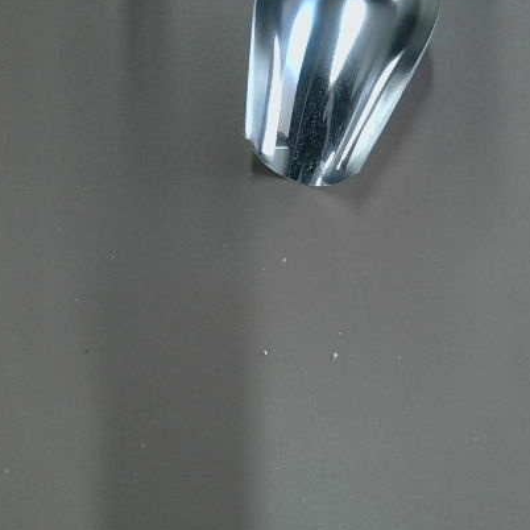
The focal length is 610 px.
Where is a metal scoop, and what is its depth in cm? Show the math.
Pixel: (339, 57)
Opposite edges: (248, 56), (416, 68)
Size in pixels = √((416 - 248)² + (68 - 56)²) = 168 px
Actual size ≈ 9.2 cm
Depth = focal length · actual size / size in pixels = 610 · 9.2 / 168 = 33.4 cm
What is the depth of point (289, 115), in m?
0.341
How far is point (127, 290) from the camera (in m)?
0.361
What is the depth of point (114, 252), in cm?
36.2
